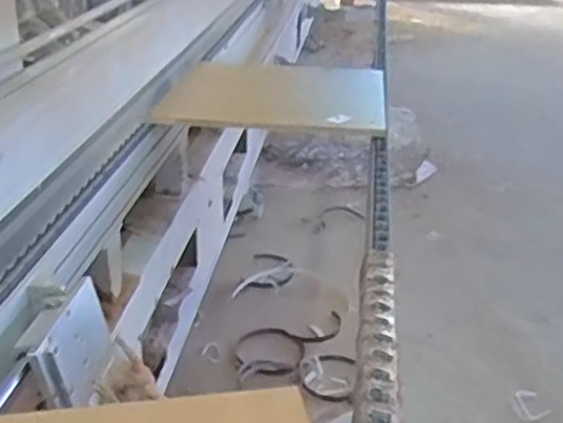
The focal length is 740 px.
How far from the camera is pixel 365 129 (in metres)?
1.787

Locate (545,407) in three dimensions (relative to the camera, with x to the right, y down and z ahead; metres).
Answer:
(0.823, 0.612, 2.316)

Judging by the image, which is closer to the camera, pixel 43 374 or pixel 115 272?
pixel 43 374

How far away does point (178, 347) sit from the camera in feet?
7.020

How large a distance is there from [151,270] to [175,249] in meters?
0.220

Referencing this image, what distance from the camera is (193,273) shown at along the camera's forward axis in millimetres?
2370

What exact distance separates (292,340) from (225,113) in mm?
1024

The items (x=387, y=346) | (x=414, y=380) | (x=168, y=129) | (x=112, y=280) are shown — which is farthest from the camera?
(x=414, y=380)

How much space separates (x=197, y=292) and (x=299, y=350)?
1.388ft

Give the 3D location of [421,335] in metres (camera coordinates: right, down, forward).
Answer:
(0.487, 0.431, 2.578)

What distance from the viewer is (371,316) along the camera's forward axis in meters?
1.058

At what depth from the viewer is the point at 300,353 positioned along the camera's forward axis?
8.188 ft

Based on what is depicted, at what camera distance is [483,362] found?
8.251 ft

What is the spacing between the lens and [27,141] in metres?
1.145

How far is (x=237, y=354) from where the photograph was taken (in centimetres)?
241.3

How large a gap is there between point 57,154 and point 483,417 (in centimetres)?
157.8

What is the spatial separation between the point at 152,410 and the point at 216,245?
193.5 cm

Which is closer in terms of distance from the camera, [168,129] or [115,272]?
[115,272]

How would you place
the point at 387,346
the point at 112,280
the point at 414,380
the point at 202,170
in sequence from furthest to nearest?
1. the point at 202,170
2. the point at 414,380
3. the point at 112,280
4. the point at 387,346

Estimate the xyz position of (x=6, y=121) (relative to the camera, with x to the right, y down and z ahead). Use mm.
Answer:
(-406, -133, 1091)

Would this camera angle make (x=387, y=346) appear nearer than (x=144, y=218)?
Yes

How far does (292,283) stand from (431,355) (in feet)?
2.049

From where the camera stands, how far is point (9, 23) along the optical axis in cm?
121.4
